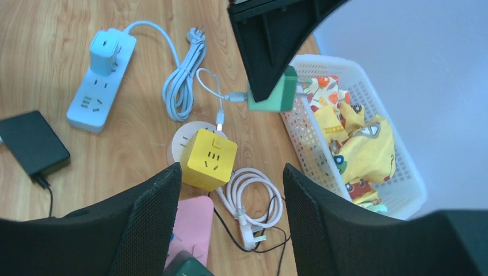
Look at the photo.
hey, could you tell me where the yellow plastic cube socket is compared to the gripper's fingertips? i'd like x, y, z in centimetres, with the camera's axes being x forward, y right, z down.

[16.3, -3.7, 1.0]

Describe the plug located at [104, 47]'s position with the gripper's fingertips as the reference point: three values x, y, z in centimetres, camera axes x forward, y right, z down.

[17.5, -17.5, -13.7]

